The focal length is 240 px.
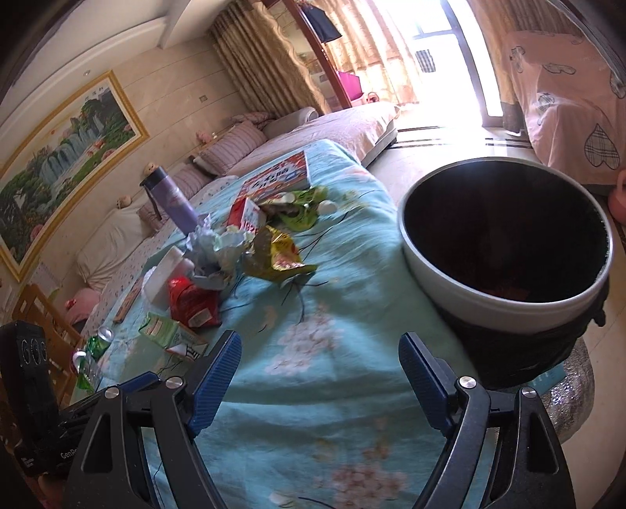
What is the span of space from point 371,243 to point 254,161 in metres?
1.77

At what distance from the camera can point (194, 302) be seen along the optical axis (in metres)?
0.25

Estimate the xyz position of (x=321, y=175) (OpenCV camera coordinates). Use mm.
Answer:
(6, -174, 431)

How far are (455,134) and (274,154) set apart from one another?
4.811 feet

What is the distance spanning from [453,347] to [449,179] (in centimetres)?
18.7

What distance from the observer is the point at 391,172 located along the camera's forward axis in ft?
4.64

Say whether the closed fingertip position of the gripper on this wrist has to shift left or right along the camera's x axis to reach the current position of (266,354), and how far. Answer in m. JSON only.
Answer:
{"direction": "left", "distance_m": 0.045}

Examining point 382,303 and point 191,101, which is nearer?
point 382,303

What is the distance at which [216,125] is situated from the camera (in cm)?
229.4

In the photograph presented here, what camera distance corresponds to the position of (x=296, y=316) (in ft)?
0.68

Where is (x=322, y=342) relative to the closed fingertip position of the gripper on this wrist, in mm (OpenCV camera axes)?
(2, 18, 44)

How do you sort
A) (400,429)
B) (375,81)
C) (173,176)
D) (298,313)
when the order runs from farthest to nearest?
(375,81) > (173,176) > (298,313) > (400,429)

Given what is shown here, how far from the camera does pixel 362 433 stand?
113 mm

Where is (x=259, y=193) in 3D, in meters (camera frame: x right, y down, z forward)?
(-0.108, -0.140, 0.422)

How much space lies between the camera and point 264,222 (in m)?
0.34

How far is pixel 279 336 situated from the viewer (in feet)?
0.66

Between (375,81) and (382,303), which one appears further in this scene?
(375,81)

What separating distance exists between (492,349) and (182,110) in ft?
9.96

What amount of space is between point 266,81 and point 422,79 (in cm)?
200.4

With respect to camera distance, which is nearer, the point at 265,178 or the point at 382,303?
the point at 382,303

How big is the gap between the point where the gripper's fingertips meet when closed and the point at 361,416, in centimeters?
5.6

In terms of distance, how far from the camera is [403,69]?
2.26 metres

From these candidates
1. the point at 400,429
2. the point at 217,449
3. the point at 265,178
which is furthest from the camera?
the point at 265,178

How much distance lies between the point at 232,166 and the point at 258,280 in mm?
2107

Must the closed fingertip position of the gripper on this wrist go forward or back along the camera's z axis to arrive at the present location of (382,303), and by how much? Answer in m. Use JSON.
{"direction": "forward", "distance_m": 0.039}

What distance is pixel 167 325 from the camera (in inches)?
8.30

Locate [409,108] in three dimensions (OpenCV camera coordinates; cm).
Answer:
(122.7, -215.4, 255.4)
